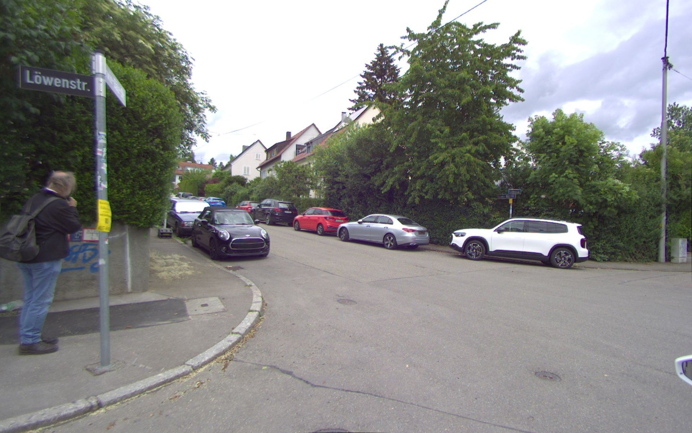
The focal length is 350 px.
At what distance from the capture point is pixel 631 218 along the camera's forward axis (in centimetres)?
1573

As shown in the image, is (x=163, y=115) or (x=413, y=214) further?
(x=413, y=214)

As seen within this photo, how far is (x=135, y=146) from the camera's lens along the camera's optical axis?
5731 millimetres

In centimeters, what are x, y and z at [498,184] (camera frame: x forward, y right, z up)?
(1671, 708, 154)

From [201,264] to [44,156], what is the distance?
14.1 feet

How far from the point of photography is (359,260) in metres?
10.9

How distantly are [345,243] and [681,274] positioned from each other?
11.7 meters

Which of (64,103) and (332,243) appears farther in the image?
(332,243)

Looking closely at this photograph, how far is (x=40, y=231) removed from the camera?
355 centimetres

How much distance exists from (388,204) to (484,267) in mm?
9776

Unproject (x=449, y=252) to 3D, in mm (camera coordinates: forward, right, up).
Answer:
(14556, 4151, -1311)

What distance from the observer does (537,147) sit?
1681 cm

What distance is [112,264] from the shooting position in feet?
19.0

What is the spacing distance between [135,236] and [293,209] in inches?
717

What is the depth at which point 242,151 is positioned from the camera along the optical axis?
2616 inches

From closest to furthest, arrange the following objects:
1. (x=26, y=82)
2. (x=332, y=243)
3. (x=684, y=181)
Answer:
(x=26, y=82)
(x=332, y=243)
(x=684, y=181)

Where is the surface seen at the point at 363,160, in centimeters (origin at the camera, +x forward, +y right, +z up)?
(2045, 87, 328)

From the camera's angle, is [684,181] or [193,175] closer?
[684,181]

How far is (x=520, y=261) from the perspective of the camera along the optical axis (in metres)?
13.1

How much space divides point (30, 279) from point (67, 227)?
0.57 m

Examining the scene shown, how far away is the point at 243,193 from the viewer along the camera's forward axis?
41.0 meters

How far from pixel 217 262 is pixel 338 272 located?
3473 mm

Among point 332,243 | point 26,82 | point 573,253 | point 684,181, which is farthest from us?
point 684,181
